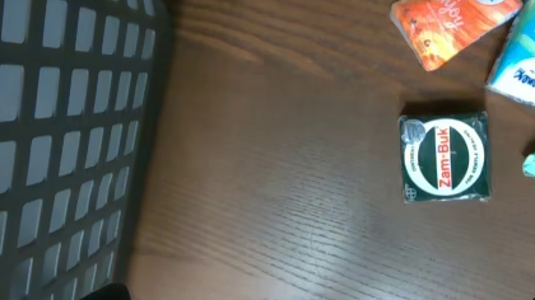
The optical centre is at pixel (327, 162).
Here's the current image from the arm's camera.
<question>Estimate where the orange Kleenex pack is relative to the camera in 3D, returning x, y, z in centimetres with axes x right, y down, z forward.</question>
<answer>9.1, -10.4, 26.8</answer>
